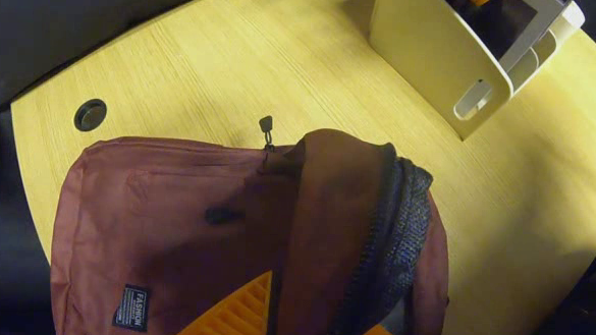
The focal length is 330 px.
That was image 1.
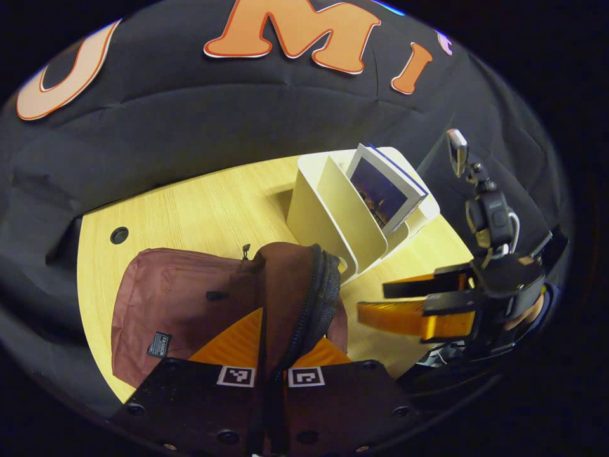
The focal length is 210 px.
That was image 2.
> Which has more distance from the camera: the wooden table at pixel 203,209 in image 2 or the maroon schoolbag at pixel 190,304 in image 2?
The wooden table
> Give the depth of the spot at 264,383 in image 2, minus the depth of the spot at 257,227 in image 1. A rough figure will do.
-24 centimetres
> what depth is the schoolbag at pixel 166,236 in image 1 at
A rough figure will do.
29 centimetres
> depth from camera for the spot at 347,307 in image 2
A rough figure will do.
41 centimetres
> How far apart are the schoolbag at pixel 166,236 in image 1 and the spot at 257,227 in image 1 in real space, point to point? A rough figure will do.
9 centimetres
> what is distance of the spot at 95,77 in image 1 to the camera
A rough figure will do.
43 centimetres
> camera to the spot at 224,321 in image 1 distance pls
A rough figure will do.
10 centimetres
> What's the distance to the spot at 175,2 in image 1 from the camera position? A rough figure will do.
45 centimetres
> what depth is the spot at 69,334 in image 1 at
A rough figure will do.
22 centimetres
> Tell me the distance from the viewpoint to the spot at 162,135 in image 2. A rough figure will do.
30 centimetres
